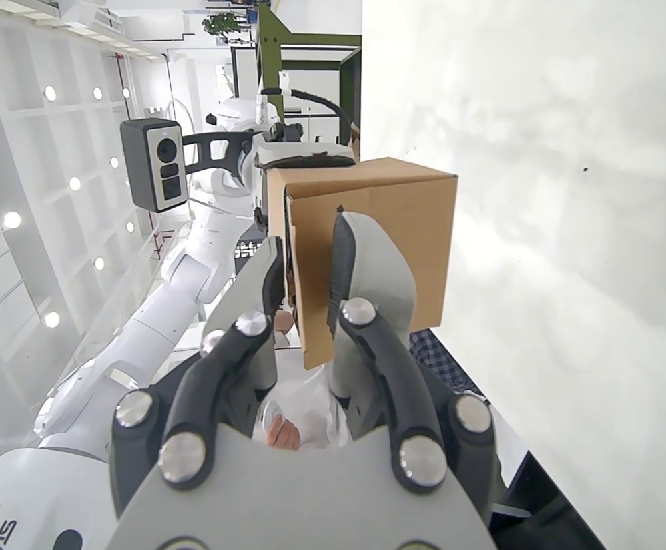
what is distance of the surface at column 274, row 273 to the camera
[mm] 103 millimetres
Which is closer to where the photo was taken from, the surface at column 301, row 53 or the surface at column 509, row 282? The surface at column 509, row 282
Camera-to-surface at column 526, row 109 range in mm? 250 millimetres
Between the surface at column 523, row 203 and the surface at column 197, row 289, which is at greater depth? The surface at column 197, row 289
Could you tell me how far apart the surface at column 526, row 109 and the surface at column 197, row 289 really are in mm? 522 millimetres
